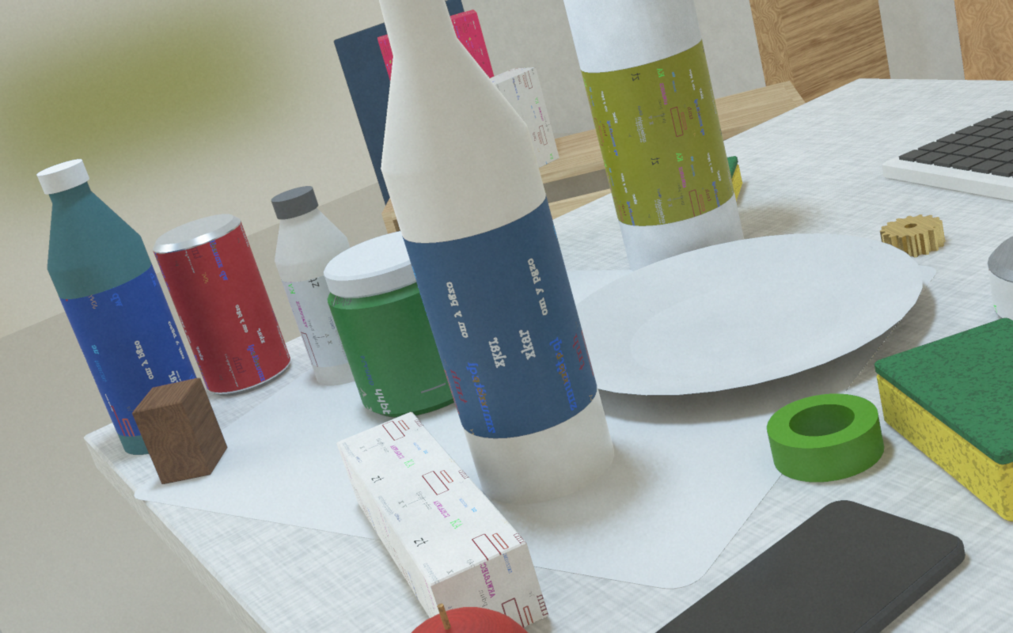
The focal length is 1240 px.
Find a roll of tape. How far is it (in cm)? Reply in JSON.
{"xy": [829, 449], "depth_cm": 58.6}
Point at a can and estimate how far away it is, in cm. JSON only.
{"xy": [222, 304], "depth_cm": 88.6}
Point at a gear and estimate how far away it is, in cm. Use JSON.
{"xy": [914, 234], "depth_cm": 81.0}
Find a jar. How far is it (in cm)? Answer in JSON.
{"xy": [386, 329], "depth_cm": 76.5}
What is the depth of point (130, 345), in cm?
82.7
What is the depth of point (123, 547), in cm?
288.2
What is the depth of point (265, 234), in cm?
528.0
